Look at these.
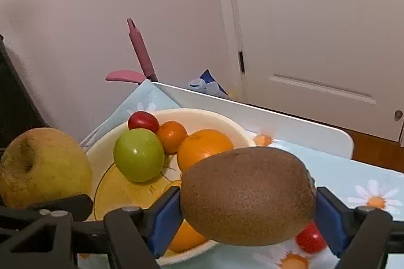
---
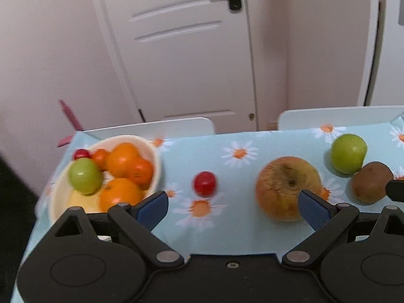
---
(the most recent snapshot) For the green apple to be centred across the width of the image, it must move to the right.
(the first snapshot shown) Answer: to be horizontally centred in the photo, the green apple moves right.
